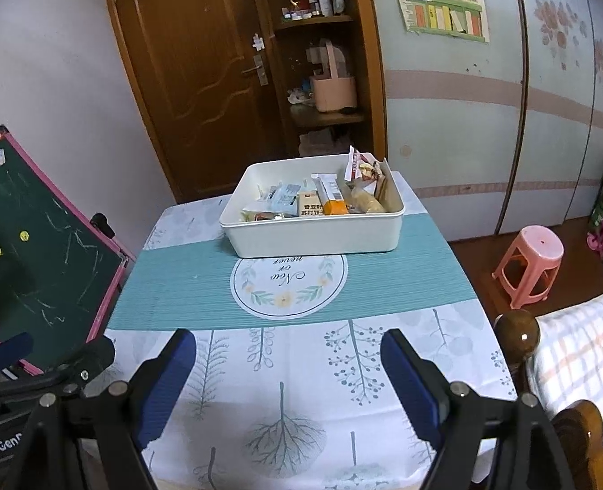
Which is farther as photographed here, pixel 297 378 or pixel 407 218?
pixel 407 218

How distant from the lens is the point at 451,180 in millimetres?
1117

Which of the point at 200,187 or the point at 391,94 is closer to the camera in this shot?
the point at 391,94

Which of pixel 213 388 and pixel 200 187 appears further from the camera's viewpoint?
pixel 200 187

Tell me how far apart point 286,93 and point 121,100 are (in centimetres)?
97.2

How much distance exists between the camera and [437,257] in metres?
0.43

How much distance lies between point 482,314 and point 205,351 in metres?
0.41

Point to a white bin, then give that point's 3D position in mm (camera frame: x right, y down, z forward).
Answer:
[314, 235], at (21, -15, 445)

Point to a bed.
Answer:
(592, 352)

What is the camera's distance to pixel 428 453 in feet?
0.69

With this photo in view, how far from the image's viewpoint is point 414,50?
2.469 ft

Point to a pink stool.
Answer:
[529,262]

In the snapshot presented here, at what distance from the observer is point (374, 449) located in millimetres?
230

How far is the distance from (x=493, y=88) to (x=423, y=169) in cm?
52.7

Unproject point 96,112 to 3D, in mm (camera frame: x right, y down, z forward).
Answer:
(-1012, -685, 963)

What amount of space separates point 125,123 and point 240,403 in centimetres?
159.2

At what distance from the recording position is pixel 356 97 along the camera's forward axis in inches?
40.04

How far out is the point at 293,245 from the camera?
464 mm

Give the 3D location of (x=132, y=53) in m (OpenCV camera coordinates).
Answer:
(-0.994, -1.183, 1.111)

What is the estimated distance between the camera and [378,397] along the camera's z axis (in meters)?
0.28
